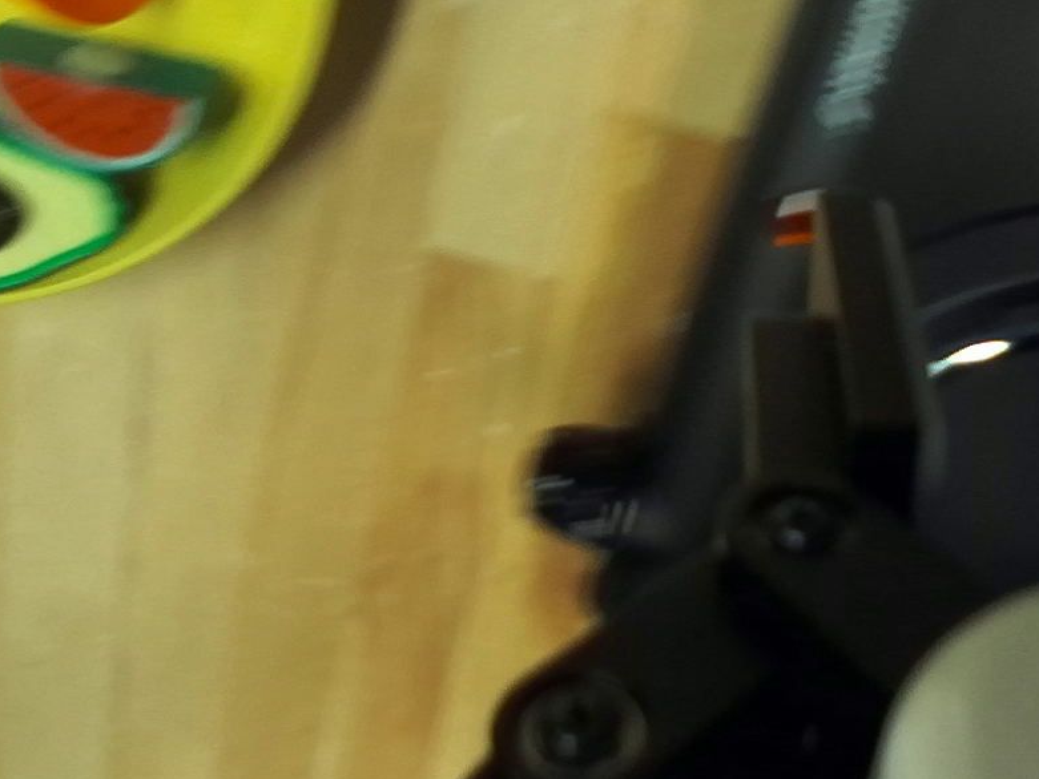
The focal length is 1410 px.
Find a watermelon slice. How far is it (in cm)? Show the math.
Pixel: (100, 104)
Edges: (82, 166), (105, 39)
Size in the image = sqrt((105 - 82)^2 + (166 - 39)^2) = 129 px
True size: about 3.0 cm
Distance from the camera = focal length * true size / size in the image = 1410 * 3.0 / 129 = 32.8 cm
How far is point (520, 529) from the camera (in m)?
0.42
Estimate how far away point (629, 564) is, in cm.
35.5
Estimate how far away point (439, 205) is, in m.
0.36
